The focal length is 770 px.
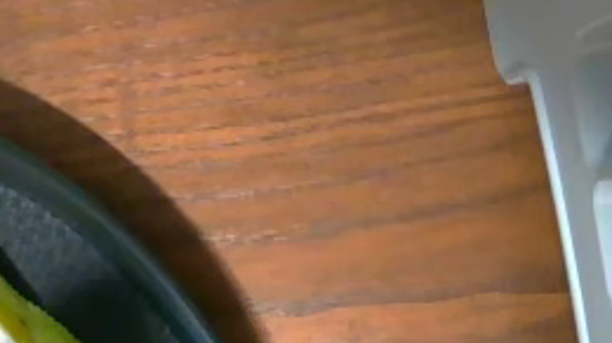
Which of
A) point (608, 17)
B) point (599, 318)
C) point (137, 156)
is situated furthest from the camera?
point (137, 156)

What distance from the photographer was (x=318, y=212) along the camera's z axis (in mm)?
267

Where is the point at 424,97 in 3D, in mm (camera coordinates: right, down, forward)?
(41, -25, 269)

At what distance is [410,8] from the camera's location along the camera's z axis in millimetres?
271

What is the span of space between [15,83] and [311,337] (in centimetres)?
13.6

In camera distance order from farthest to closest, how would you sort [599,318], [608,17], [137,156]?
[137,156] → [599,318] → [608,17]

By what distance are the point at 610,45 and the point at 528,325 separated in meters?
0.109

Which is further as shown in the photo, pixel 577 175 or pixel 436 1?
pixel 436 1

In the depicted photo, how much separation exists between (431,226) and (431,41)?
64mm

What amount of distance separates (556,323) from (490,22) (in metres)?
0.108

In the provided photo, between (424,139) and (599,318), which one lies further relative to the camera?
(424,139)

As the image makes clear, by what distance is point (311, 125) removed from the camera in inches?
10.57

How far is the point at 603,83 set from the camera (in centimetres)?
20.5

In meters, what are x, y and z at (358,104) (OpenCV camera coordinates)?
(0.019, -0.023, 0.269)

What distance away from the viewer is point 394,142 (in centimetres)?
26.9

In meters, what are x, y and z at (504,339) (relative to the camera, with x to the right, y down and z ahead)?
(0.071, 0.060, 0.266)

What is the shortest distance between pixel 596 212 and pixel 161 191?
142mm

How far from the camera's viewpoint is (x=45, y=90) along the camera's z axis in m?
0.268

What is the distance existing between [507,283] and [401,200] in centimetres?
4.8

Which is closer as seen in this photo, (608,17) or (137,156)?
(608,17)

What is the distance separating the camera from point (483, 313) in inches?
10.49

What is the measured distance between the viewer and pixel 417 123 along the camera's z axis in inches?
10.59

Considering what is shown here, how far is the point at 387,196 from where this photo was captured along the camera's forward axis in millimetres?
268
